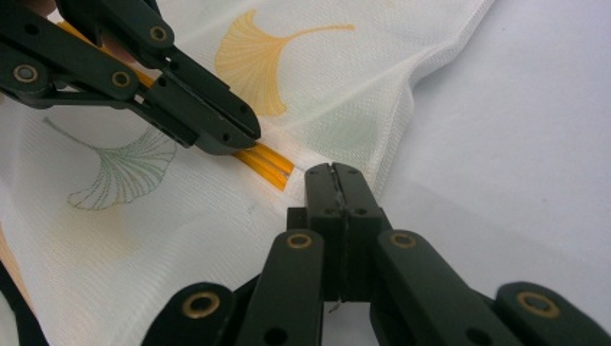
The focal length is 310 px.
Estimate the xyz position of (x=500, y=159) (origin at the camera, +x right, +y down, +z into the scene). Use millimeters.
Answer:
(63, -4, 101)

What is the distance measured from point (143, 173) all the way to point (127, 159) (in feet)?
0.040

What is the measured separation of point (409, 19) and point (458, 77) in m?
0.034

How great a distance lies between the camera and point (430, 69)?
117 mm

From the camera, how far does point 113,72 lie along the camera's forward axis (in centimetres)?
9.2

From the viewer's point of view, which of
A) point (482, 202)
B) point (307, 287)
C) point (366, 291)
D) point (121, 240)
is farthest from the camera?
point (121, 240)

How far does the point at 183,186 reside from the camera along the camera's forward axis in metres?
0.126

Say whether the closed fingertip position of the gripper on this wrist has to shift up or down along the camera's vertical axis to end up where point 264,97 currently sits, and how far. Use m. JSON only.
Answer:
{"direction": "up", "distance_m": 0.038}

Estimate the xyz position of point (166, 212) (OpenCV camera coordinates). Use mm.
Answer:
(-55, 16, 124)

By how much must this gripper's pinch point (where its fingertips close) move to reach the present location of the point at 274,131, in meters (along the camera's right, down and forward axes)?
(-0.021, -0.023, 0.013)

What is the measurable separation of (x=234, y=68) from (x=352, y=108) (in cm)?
6.6

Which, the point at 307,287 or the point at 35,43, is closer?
the point at 307,287

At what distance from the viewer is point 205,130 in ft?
0.345

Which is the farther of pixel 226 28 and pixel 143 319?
pixel 226 28

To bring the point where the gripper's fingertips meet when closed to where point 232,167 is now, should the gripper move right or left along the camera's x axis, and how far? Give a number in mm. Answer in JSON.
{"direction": "left", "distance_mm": 38}

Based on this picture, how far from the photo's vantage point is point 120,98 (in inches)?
3.74

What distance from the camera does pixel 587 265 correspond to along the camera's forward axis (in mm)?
85

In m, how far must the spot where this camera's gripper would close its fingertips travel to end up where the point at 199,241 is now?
0.052

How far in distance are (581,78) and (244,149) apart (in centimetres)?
11.8

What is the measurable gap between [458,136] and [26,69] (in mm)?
132

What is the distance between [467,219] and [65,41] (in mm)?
128

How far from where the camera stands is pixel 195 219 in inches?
4.74

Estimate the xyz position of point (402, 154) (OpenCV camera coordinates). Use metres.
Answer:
(0.034, -0.006, 0.108)

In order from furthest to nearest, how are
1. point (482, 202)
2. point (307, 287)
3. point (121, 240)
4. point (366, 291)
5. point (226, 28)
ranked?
point (226, 28) > point (121, 240) > point (482, 202) > point (366, 291) > point (307, 287)

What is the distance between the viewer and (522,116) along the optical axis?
104 millimetres

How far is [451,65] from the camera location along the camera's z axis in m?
0.117
